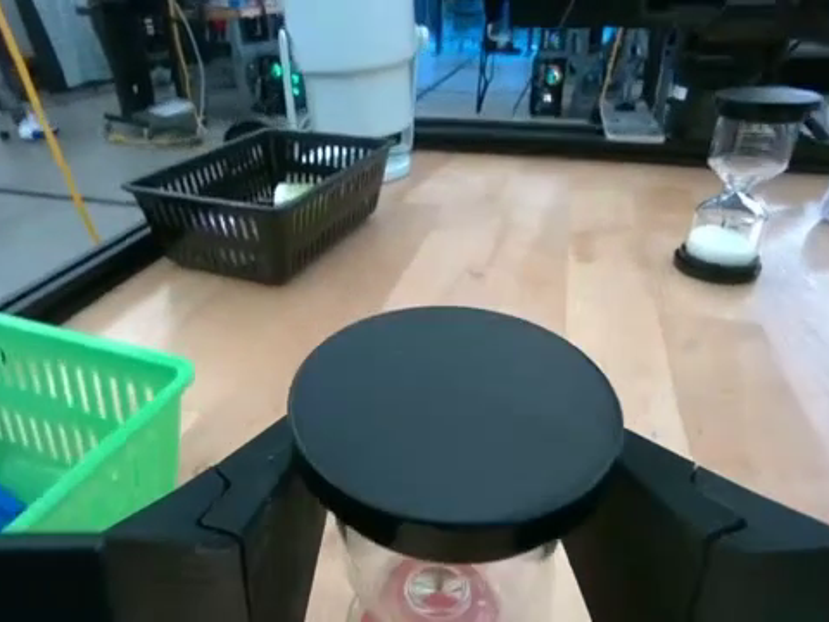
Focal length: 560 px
Find: distance between gripper tips and the sand timer at [456, 425]. In centimetres, please. Roughly is fine. Number only.
4

how much to nudge the hand left or right for the green tray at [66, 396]
In centimetres, please. Roughly is fine.
left by 11

From the tips of the fingers, how far forward along the approach axis is the green tray (centimetres)? Roughly is fine. Number only.
7

